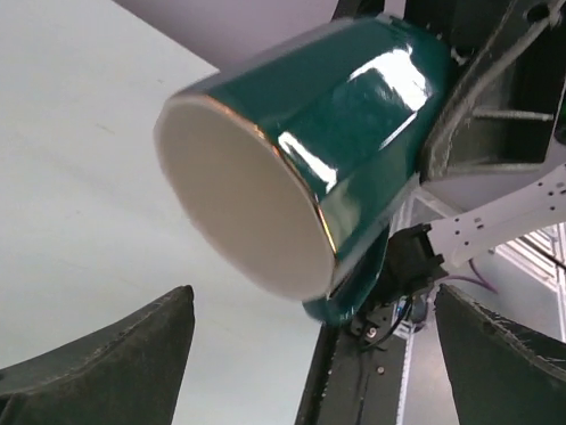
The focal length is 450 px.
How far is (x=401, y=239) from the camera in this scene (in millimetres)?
600

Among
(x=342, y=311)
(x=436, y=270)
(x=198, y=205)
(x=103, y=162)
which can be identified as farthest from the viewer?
(x=103, y=162)

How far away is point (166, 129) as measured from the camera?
15.5cm

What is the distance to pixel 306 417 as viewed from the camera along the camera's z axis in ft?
1.77

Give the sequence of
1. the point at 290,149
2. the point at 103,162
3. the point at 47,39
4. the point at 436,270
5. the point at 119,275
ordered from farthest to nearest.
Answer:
the point at 47,39, the point at 103,162, the point at 436,270, the point at 119,275, the point at 290,149

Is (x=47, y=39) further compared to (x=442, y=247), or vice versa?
(x=47, y=39)

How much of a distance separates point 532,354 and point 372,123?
88 mm

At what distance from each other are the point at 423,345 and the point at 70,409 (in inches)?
26.74

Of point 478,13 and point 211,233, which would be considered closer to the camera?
point 211,233

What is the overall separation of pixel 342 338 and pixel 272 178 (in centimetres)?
52.9

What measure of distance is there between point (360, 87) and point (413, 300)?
62.4cm

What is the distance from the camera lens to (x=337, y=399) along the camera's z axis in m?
0.56

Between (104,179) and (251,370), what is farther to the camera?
(104,179)

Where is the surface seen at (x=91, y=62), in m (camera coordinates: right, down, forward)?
(-0.276, -0.217, 0.679)

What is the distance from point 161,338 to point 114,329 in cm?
1.5

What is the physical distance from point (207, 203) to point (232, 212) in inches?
0.53

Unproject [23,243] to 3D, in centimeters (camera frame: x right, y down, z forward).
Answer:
(-28.2, 3.4, 50.4)

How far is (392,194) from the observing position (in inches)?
5.90

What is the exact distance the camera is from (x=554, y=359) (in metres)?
0.08

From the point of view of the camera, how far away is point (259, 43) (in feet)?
2.60

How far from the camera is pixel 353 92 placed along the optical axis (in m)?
0.14

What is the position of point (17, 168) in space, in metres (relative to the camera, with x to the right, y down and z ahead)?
(-0.309, -0.051, 0.548)

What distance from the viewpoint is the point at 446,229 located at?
0.57 metres
